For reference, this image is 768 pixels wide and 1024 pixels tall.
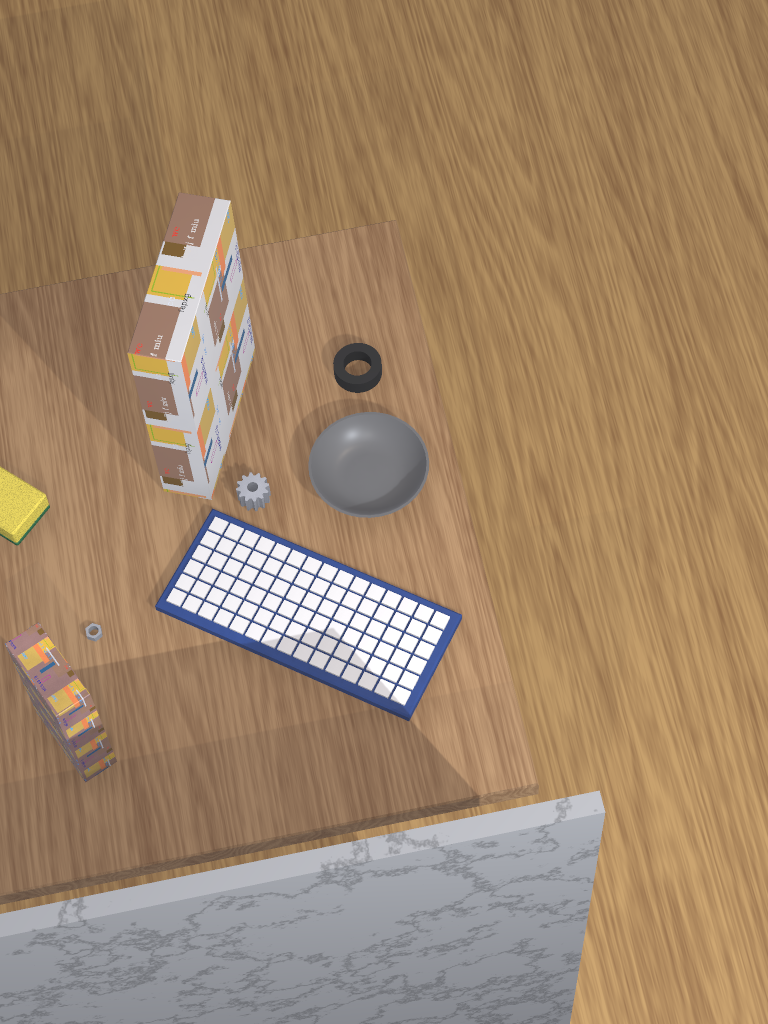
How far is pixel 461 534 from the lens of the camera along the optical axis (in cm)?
232.9

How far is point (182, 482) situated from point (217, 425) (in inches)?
2.96

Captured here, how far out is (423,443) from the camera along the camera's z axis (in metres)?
2.349

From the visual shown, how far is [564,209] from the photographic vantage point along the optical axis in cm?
334.6

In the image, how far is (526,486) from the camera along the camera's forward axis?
312.1cm

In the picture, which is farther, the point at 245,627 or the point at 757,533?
the point at 757,533

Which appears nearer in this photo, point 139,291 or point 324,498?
point 324,498

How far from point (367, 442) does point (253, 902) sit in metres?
0.684

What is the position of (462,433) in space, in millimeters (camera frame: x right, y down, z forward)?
(116, -116, 3166)

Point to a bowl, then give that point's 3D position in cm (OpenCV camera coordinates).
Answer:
(368, 464), at (-1.7, -5.2, 236.8)

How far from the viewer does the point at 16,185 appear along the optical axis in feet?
11.168

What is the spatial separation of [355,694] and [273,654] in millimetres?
98

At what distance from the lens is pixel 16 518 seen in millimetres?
2323

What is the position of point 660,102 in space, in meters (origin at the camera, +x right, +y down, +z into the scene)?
(0.443, -0.657, 3.437)

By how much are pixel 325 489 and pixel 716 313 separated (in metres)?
1.104

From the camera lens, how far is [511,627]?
3.017m

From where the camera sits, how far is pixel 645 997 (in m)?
2.767

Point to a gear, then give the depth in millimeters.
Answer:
(253,491), 2360 millimeters

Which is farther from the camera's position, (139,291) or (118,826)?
(139,291)
